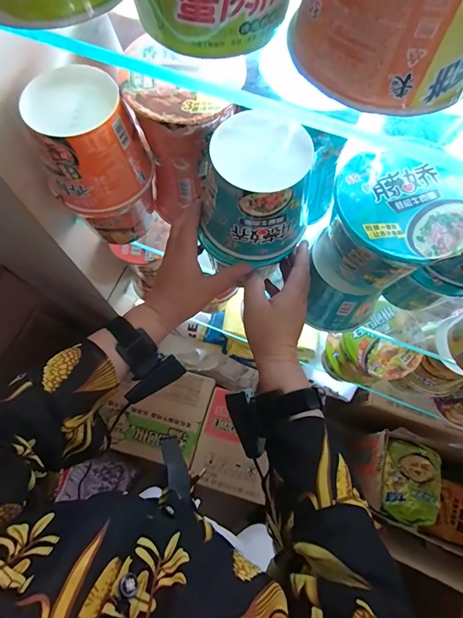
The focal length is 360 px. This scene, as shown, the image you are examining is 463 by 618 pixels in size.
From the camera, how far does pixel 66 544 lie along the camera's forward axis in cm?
24.7

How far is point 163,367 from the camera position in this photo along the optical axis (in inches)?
16.22

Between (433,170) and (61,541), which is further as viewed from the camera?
(433,170)

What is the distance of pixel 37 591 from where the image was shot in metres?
0.213

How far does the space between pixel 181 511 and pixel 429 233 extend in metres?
0.335

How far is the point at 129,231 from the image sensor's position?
20.81 inches

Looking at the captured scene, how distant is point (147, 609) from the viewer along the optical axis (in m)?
0.224

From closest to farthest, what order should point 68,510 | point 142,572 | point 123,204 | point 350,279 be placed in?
point 142,572 → point 68,510 → point 350,279 → point 123,204

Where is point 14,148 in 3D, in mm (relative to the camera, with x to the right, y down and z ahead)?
(-265, -196, 429)

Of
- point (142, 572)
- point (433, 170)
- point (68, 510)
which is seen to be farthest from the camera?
point (433, 170)

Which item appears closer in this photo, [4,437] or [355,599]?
[355,599]

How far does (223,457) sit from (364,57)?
0.836m

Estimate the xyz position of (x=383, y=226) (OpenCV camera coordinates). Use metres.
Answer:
(0.139, -0.076, 0.326)

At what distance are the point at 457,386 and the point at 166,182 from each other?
2.085ft

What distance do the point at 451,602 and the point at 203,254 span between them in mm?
883

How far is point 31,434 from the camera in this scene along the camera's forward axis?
1.042ft

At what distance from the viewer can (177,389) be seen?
955 mm

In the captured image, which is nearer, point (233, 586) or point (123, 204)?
point (233, 586)

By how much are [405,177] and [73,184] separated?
0.357 meters

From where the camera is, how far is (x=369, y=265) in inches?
14.17

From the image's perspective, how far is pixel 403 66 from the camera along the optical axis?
20.8 cm

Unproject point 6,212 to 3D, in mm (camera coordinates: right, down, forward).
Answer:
(-475, -204, 745)

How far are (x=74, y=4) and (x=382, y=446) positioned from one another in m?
0.889
